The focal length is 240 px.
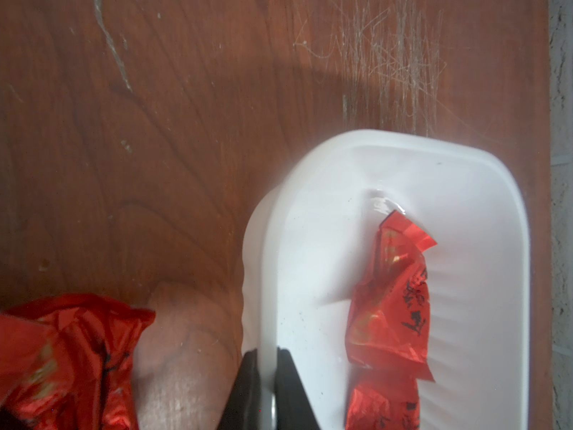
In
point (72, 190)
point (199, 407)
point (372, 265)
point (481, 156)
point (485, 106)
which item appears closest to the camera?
point (72, 190)

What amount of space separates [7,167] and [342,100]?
189 millimetres

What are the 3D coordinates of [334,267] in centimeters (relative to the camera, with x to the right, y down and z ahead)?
(3.2, 3.4, 16.8)

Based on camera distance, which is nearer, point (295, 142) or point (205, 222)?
point (205, 222)

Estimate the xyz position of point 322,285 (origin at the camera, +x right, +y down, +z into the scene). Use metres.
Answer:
(0.023, 0.044, 0.163)

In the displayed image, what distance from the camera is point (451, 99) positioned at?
0.242 meters

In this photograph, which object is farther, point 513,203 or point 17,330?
point 513,203

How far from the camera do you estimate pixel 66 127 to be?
4.05 inches

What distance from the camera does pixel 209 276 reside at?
0.132 m

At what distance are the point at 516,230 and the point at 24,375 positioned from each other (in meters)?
0.257

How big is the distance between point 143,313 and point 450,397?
0.710ft

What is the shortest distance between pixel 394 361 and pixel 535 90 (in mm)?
368

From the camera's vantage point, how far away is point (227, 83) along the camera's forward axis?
139 millimetres

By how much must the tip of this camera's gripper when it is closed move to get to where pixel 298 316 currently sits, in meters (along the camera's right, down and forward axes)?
(0.014, 0.008, 0.061)

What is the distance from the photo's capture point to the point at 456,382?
0.180 metres

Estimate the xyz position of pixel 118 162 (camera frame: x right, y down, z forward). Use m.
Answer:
(-0.083, -0.024, 0.112)

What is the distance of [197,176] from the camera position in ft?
0.425

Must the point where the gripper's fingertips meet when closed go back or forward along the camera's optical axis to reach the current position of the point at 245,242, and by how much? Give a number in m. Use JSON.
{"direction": "forward", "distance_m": 0.047}

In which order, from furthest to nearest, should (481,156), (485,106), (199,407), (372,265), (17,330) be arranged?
(485,106) > (372,265) > (481,156) > (199,407) > (17,330)

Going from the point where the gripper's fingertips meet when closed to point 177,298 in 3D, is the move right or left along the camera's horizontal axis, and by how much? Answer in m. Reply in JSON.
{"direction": "left", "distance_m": 0.051}

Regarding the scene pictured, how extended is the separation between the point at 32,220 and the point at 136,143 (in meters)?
0.054

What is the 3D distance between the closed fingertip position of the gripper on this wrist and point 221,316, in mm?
51

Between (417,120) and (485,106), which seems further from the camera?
(485,106)

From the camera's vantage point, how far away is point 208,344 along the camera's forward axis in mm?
131

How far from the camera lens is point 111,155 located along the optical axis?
0.363 feet

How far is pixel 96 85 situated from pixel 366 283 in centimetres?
19.1

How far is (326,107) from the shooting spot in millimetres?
172
